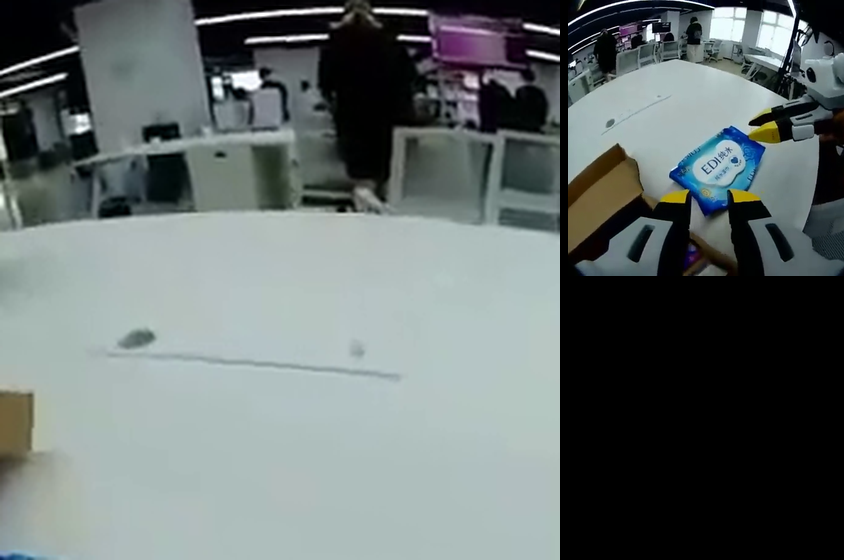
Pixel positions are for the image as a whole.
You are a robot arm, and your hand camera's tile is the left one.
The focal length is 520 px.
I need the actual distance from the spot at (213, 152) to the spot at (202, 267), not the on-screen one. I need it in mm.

Approximately 2522 mm

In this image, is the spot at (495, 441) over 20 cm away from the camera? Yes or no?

Yes

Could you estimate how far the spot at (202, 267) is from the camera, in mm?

Approximately 701 mm

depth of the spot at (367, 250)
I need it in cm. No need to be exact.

Approximately 76 cm

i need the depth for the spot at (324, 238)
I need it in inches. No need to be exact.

Approximately 32 in

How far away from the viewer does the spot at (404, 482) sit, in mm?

Approximately 294 mm

